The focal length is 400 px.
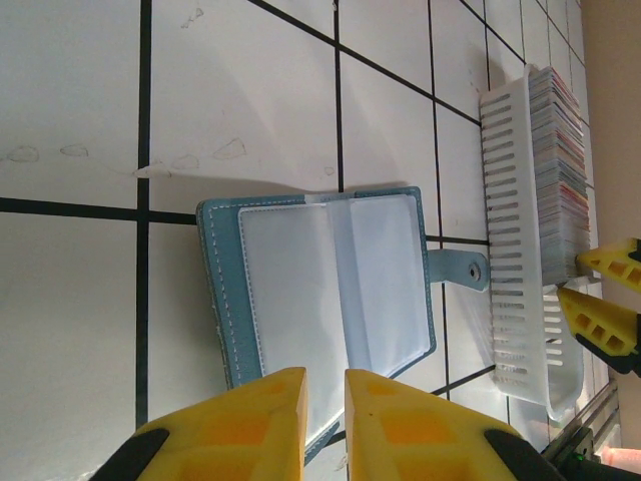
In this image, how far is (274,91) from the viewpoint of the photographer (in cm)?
17.8

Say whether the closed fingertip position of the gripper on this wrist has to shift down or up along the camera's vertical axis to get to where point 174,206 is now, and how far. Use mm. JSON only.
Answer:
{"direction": "up", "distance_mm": 47}

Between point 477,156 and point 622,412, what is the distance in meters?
0.58

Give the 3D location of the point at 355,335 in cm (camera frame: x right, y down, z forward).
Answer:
(1.7, 4.4, 19.0)

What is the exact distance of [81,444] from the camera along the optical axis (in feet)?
0.38

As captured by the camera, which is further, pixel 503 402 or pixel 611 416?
pixel 611 416

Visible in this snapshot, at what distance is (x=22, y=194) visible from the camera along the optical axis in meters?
0.11

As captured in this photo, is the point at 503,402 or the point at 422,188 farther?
the point at 503,402

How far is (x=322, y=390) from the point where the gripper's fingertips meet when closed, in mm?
76

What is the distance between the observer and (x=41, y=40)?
11.6 cm

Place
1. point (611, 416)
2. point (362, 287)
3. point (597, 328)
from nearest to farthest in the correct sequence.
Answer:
point (362, 287)
point (597, 328)
point (611, 416)

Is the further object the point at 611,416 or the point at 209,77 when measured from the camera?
the point at 611,416

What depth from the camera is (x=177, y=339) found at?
0.456ft

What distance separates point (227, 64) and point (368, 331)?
0.14 m

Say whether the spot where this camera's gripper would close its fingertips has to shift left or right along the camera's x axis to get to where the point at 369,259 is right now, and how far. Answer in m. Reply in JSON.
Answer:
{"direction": "right", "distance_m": 0.024}

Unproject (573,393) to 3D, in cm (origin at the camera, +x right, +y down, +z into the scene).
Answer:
(21.3, 12.6, 32.8)

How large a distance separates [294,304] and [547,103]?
257 mm

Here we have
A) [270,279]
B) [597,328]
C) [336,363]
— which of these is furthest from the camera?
[597,328]

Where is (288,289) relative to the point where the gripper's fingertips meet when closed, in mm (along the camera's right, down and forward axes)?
(-13, -16, 62)

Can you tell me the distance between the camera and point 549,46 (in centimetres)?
49.6

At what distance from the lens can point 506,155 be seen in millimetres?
309

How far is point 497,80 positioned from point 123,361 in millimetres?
381

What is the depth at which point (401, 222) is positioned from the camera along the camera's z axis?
22.4 cm

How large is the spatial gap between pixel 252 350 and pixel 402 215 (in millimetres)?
125

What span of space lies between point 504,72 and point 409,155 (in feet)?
0.68

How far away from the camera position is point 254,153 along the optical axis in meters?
0.17

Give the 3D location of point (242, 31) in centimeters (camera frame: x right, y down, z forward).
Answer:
(-3.2, -9.0, 16.8)
